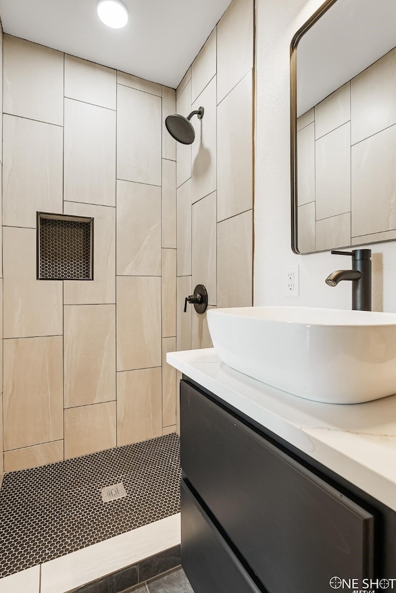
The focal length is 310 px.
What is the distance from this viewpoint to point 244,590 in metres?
0.62

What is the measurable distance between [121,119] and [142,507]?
7.24 ft

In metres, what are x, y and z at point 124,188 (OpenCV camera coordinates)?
(-0.48, -0.71, 2.01)

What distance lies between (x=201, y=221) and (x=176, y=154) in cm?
66

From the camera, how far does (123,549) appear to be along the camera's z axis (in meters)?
1.23

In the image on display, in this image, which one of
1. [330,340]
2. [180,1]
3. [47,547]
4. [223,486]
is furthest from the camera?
[180,1]

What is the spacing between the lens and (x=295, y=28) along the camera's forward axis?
1.13 meters

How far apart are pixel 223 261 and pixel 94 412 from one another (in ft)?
4.11

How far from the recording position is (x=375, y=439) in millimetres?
429

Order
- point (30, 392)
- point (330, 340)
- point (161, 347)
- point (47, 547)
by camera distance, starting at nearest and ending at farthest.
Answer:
point (330, 340), point (47, 547), point (30, 392), point (161, 347)

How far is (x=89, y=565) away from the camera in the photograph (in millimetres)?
1153

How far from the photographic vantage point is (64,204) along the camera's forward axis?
1843mm

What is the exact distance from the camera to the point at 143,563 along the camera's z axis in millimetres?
1183

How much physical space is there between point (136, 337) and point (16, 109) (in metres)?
1.51

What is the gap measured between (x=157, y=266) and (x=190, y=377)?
4.52 feet

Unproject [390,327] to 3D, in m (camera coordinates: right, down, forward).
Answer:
(0.29, 0.05, 0.47)

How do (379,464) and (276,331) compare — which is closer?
(379,464)

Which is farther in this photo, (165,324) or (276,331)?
(165,324)

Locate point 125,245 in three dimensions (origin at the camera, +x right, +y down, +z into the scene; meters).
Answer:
(-0.48, -0.34, 2.03)

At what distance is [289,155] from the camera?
3.87ft

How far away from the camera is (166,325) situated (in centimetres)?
218

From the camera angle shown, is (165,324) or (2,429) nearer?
(2,429)

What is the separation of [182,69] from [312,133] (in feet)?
4.51
